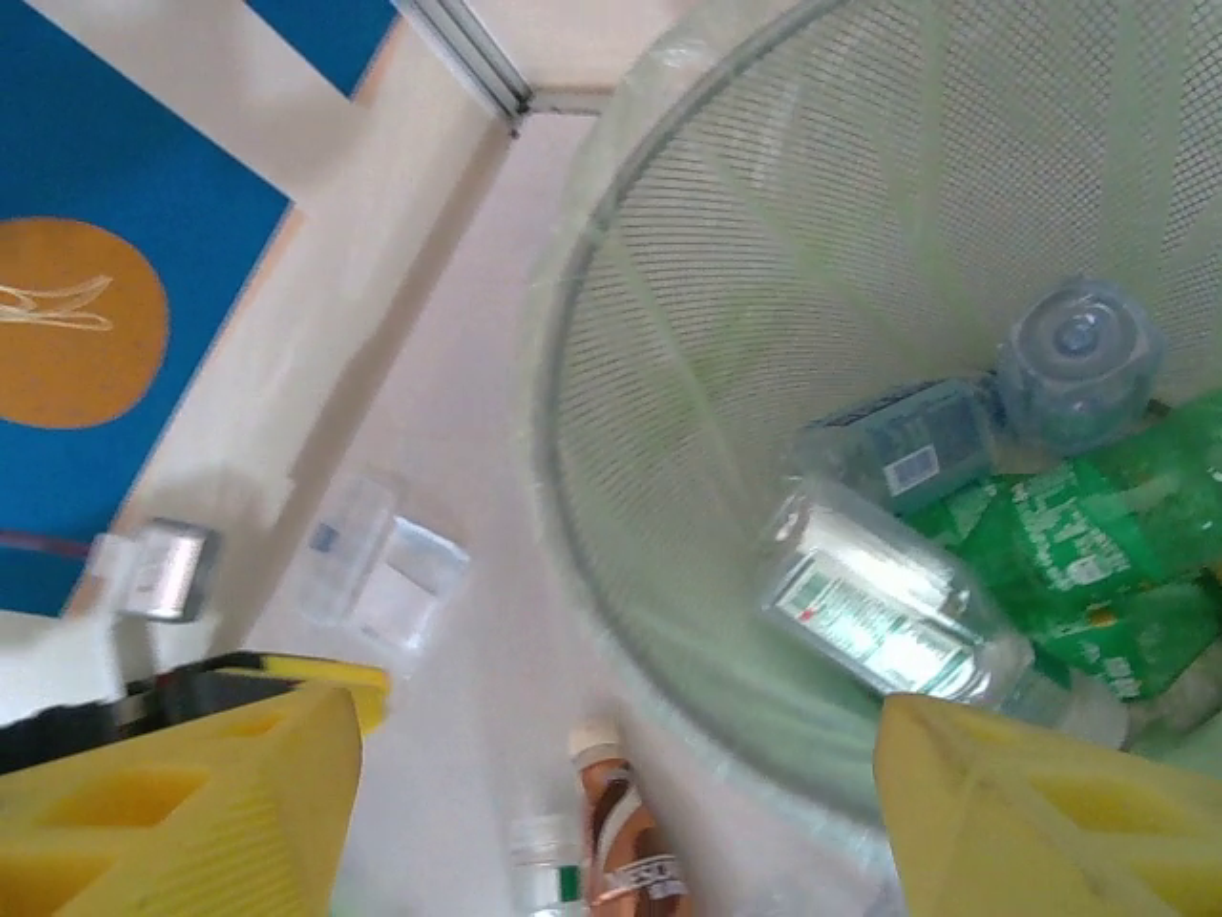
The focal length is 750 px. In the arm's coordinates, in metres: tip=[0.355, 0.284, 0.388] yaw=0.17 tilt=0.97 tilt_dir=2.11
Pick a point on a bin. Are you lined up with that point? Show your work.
Bin: at (631, 287)
Spot straight below the gripper: (823, 757)
Offset right in the picture ≈ -0.053 m
Offset up in the picture ≈ 0.158 m
Picture right, in the arm's axes = (cos(yaw), sin(yaw)) = (cos(0.17), sin(0.17)) = (0.986, 0.169)
Picture up, in the arm's axes = (-sin(yaw), cos(yaw)) = (-0.169, 0.986)
Move = offset right × picture right + offset up × picture up = -0.053 × (0.986, 0.169) + 0.158 × (-0.169, 0.986) = (-0.079, 0.147) m
New position = tip + move = (0.355, 0.284) + (-0.079, 0.147) = (0.276, 0.431) m
Distance to move = √((-0.079)² + 0.147²) = 0.167 m
Lined up (within 0.02 m)? 0.167 ≥ 0.02, so no
